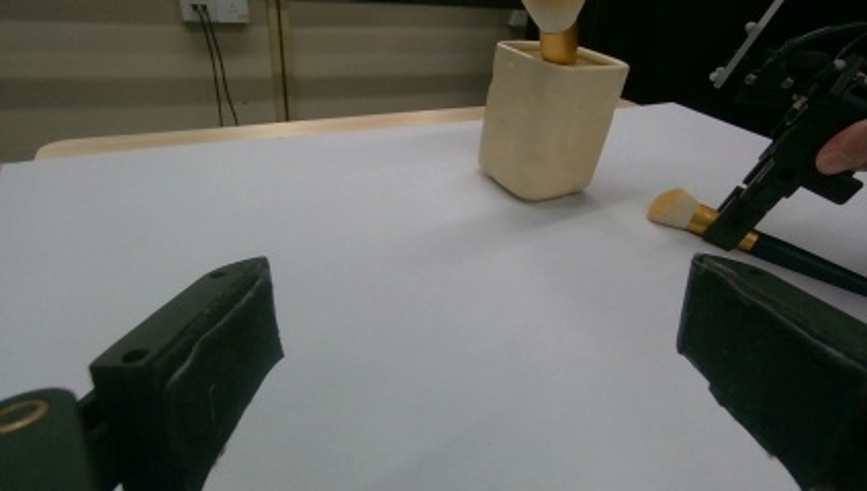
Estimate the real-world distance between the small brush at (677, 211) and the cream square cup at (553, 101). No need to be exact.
Estimated: 14 cm.
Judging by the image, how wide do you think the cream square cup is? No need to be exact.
That'd be about 10 cm.
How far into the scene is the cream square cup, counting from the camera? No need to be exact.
It's about 31 cm away.
